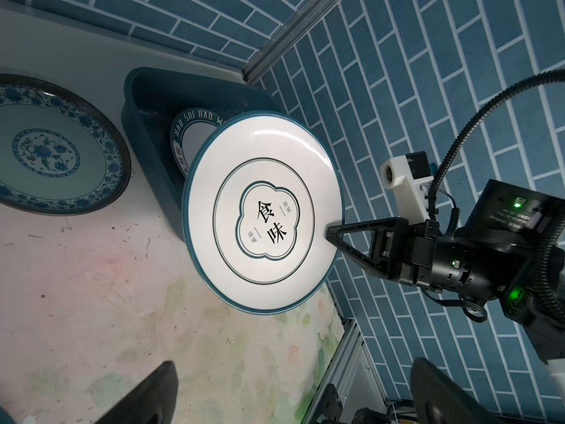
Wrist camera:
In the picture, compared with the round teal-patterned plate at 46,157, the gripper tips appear lower.
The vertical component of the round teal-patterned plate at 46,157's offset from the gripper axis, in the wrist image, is 4cm up.
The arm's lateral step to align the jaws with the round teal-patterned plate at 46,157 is 28cm left.
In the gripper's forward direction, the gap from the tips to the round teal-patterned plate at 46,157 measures 22cm.
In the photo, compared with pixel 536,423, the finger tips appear higher.
